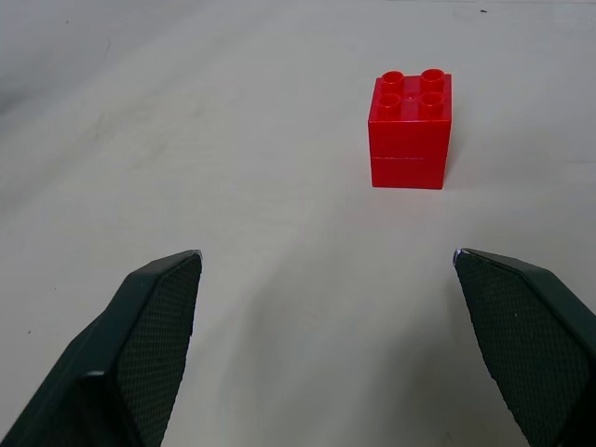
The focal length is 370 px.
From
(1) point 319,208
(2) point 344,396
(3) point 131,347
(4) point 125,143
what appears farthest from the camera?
(4) point 125,143

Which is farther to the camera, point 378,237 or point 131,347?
point 378,237

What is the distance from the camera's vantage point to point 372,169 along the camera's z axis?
5.67 inches

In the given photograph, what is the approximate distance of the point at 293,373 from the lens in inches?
4.44

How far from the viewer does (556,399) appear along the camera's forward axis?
0.063m

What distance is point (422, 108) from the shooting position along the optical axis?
12.7cm

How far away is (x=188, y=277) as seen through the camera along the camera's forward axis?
0.297ft

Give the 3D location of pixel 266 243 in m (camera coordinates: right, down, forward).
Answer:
(-0.009, 0.008, 0.144)

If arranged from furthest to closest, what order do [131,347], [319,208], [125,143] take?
1. [125,143]
2. [319,208]
3. [131,347]

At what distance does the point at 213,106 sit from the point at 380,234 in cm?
13.2

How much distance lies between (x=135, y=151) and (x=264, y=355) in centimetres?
14.2

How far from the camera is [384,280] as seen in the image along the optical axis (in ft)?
0.411

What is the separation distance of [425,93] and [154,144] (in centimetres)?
14.4

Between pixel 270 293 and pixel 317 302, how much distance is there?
0.056 ft

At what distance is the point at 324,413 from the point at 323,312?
0.101 ft

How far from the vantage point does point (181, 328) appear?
8.5cm

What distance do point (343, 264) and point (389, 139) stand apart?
49mm

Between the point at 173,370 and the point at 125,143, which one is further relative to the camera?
the point at 125,143

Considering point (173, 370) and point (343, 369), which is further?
point (343, 369)

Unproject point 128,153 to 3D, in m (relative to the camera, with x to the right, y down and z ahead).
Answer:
(-0.090, -0.039, 0.203)

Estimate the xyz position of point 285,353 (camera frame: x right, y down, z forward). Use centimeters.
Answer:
(-0.1, 4.2, 11.7)

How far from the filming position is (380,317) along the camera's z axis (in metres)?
0.118

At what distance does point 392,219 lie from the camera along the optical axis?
0.462 feet
